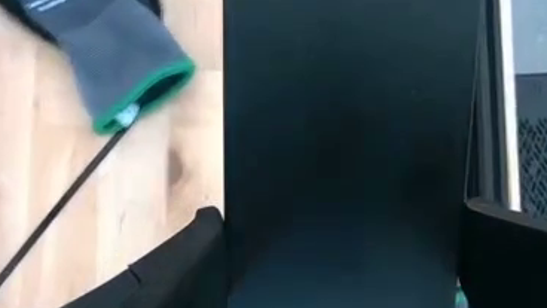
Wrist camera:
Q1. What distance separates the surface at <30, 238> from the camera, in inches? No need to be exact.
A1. 12 in

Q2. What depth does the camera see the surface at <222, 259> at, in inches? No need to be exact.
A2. 3 in

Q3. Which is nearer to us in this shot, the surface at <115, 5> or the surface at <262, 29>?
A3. The surface at <262, 29>

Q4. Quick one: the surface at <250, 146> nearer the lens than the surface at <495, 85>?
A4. Yep

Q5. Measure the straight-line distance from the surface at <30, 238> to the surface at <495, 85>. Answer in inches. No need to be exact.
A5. 13 in

